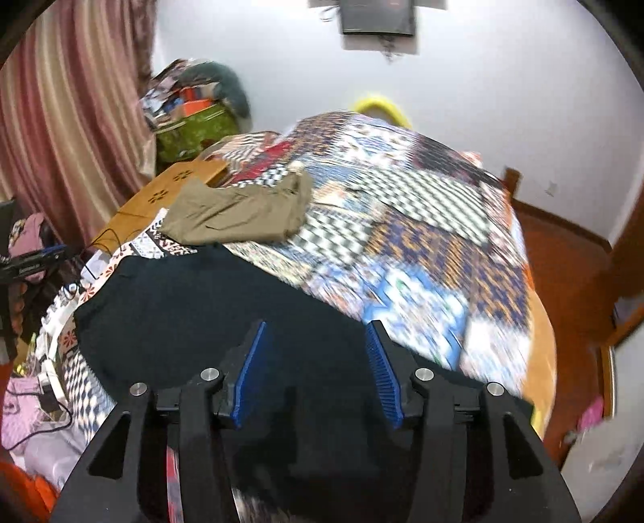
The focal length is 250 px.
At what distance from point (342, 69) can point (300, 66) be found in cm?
25.7

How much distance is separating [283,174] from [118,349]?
472mm

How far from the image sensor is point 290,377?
0.203 meters

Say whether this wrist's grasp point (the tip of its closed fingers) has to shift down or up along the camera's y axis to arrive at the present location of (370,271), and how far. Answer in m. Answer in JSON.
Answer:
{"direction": "up", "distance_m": 0.031}

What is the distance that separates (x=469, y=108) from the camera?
97.2cm

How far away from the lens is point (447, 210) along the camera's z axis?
1.336ft

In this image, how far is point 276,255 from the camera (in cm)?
34.6

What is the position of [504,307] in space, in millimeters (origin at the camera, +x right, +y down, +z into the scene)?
(251, 53, 259)

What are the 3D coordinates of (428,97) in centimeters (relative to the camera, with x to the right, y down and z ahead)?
(62.4, -93.2, 103.7)

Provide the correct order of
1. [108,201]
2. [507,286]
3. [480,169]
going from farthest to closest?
[108,201] > [480,169] > [507,286]

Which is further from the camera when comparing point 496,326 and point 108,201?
point 108,201

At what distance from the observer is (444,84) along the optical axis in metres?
0.938

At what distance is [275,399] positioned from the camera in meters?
0.189

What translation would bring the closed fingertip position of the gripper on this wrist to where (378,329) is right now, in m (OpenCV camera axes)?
(0.026, -0.009, -0.025)

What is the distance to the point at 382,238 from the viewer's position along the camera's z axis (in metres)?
0.362

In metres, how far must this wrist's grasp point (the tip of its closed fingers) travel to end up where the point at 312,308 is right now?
0.122

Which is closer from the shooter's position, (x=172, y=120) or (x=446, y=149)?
(x=446, y=149)

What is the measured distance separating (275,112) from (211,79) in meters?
0.513

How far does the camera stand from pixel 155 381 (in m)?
0.197

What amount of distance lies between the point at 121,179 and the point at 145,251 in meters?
1.359

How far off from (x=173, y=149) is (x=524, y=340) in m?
1.915

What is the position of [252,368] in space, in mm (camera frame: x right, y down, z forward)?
(-23, 38, 87)

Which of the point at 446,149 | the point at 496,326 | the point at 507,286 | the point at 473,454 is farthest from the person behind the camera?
the point at 446,149

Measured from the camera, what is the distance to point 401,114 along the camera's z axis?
1.178 m

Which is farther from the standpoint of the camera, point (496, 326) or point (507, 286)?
point (507, 286)

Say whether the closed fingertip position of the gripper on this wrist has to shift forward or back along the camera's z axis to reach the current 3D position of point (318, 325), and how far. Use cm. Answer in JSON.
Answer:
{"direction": "forward", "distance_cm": 10.9}

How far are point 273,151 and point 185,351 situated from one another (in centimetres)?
60.9
